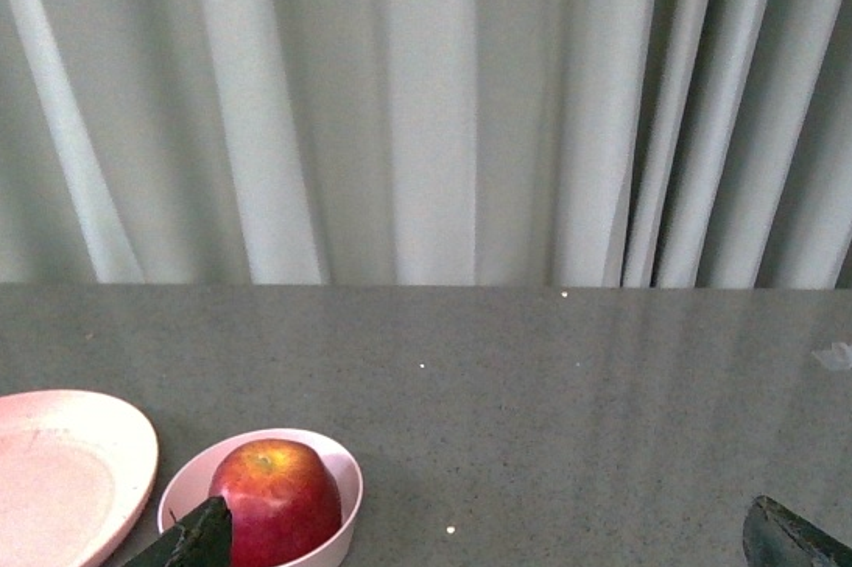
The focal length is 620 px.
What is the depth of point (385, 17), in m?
0.573
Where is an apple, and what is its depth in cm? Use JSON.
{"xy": [278, 491], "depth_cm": 34.2}
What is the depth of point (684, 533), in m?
0.403
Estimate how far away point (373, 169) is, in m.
0.670
